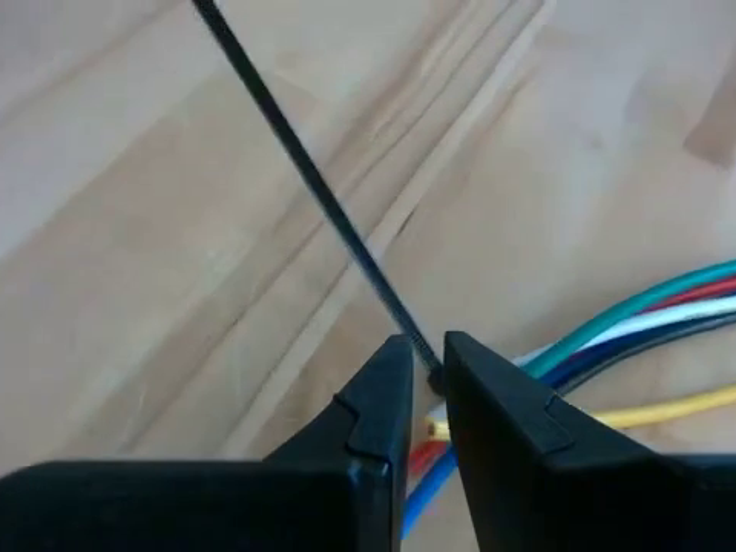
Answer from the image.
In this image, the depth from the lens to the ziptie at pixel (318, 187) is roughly 16 centimeters.
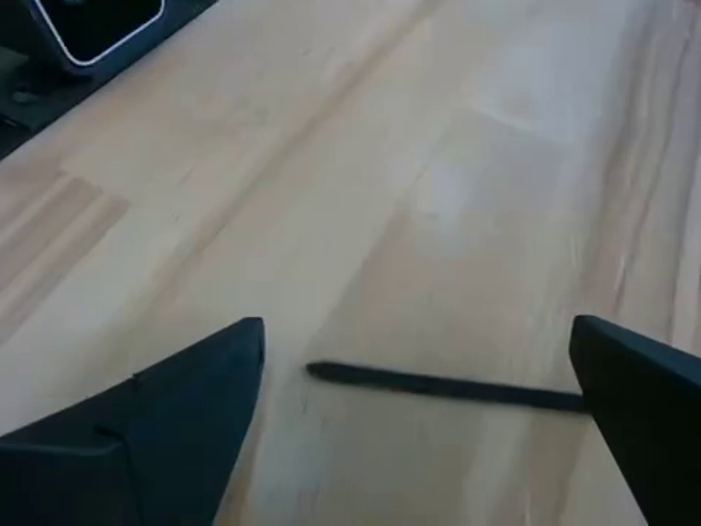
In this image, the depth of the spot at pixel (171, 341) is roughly 12 centimeters.
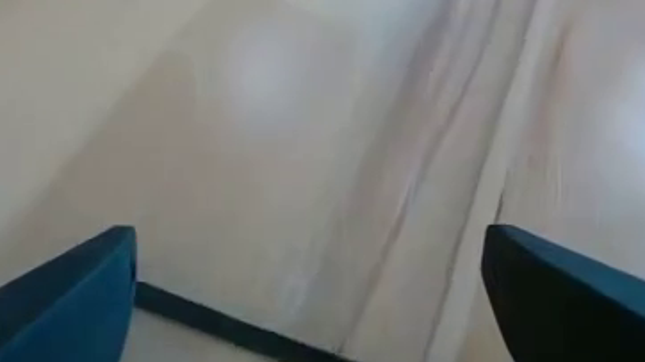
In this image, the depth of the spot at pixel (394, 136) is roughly 15 centimeters.
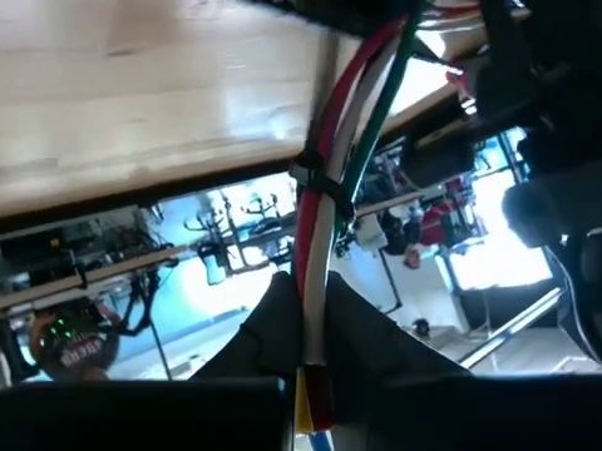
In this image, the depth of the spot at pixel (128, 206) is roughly 49 centimeters.
